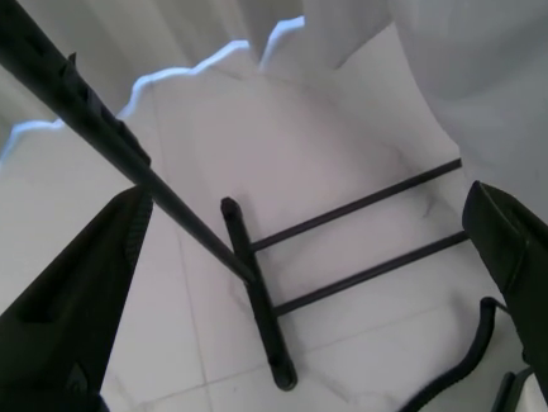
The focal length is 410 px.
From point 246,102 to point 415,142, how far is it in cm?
43.0

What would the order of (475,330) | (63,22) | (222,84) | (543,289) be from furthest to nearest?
(222,84), (63,22), (475,330), (543,289)

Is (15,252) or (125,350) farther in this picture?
(15,252)

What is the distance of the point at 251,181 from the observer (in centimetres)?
94.6

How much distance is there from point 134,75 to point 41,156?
34.1cm

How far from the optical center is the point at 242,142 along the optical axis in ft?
3.288

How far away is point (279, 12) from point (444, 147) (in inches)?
21.73

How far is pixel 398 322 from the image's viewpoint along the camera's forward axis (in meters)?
0.748

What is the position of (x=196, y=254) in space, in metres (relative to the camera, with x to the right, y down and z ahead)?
(-0.167, 0.105, 0.895)

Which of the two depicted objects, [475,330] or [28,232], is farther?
[28,232]

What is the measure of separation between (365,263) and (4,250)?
0.869 m

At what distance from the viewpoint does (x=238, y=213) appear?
2.920 ft

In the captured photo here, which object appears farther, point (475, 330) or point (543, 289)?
point (475, 330)

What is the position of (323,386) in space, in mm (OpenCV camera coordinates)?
(88, 319, 729)

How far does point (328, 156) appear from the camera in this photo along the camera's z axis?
3.051 ft

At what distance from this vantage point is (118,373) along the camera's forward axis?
817 mm

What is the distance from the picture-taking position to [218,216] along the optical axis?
925 mm

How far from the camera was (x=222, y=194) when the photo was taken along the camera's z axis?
0.947m

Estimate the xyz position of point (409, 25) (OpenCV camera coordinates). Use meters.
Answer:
(0.113, -0.151, 0.344)

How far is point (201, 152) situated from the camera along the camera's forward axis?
101.5 centimetres

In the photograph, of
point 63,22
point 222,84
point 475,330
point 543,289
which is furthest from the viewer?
point 222,84

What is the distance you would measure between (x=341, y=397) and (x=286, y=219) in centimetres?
35.8

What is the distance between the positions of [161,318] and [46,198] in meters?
0.483
